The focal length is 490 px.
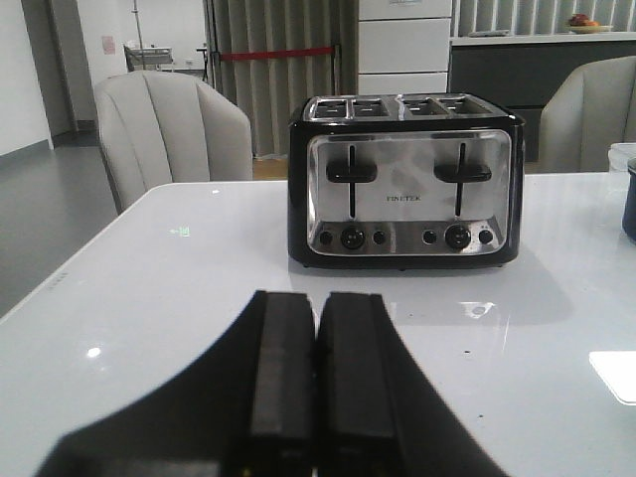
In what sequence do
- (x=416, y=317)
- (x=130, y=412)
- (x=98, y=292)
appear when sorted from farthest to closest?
(x=98, y=292)
(x=416, y=317)
(x=130, y=412)

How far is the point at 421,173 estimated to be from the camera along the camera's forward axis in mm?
519

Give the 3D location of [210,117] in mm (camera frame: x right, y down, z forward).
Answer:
(-360, -327, 1621)

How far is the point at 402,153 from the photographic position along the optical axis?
51.2 cm

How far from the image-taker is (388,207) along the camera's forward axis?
1.757ft

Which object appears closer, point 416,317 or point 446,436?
point 446,436

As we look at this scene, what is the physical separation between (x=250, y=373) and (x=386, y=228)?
1.534 feet

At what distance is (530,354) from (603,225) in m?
0.35

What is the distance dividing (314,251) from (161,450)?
491 mm

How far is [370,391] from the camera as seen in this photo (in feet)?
0.26

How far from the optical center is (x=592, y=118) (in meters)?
1.63

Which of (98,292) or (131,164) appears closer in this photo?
(98,292)

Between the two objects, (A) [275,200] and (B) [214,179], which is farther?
(B) [214,179]

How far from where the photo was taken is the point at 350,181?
19.84 inches

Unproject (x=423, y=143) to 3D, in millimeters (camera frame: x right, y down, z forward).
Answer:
(109, -76, 507)

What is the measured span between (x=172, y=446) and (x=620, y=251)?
0.66 meters

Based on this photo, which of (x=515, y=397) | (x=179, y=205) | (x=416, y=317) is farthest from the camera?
(x=179, y=205)

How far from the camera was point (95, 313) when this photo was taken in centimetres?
50.4

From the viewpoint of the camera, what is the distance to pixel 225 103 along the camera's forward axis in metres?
1.63

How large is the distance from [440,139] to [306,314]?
1.420 ft

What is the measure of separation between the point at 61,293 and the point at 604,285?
592 millimetres

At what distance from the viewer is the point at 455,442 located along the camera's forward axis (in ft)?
0.23

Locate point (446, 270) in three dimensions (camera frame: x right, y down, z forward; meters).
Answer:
(0.148, 0.063, 0.564)
